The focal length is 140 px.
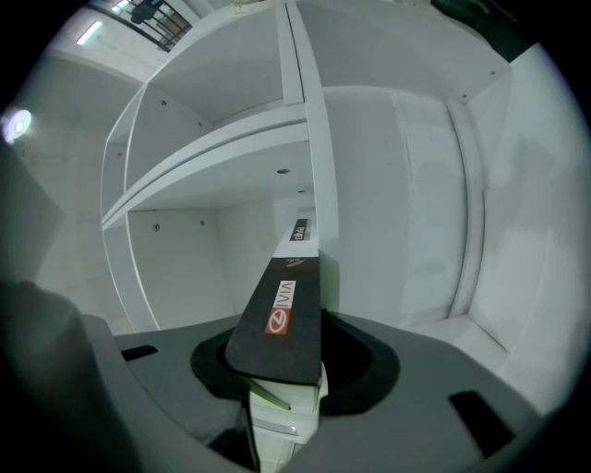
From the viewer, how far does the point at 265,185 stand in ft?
0.624

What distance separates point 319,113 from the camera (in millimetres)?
78

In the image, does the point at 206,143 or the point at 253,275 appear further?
the point at 253,275

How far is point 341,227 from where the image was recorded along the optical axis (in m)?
0.324

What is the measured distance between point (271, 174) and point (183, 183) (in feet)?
0.318

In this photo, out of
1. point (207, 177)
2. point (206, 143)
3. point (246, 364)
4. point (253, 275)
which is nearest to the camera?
point (246, 364)

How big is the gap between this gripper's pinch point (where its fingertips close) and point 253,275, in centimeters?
29.6

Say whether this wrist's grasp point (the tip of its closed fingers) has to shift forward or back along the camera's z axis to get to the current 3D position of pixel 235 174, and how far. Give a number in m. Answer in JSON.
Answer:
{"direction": "forward", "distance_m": 0.023}

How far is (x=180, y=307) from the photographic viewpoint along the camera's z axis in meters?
0.237

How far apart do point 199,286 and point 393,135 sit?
61.9 centimetres

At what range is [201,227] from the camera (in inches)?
12.63

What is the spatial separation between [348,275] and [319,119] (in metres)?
0.337

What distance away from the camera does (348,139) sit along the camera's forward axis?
0.285 m

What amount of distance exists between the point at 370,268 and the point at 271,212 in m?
0.286

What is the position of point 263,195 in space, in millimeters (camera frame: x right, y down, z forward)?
(-63, -85, 265)

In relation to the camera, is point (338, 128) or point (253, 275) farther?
point (253, 275)

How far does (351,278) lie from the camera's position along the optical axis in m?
0.338

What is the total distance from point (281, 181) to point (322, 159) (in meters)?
0.105

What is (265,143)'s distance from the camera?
0.286 feet

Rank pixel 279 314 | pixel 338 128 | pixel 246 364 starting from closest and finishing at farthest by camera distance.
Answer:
pixel 246 364
pixel 279 314
pixel 338 128

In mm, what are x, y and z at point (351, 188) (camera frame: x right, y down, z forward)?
(132, -117, 305)

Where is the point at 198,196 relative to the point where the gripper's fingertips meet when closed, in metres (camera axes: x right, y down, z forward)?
(-0.143, -0.118, 0.079)

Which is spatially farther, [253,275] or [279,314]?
[253,275]

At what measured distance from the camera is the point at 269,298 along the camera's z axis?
0.077m

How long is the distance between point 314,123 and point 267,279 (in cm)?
11.4

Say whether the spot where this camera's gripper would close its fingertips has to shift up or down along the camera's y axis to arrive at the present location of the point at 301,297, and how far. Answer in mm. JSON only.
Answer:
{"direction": "up", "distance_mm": 18}

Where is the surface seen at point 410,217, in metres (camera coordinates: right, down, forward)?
(0.284, -0.051, 0.285)
